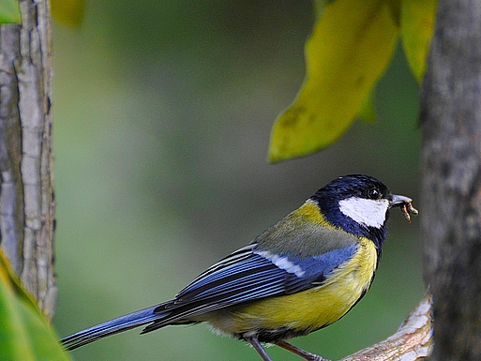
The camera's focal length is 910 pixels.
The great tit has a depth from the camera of 335 millimetres.
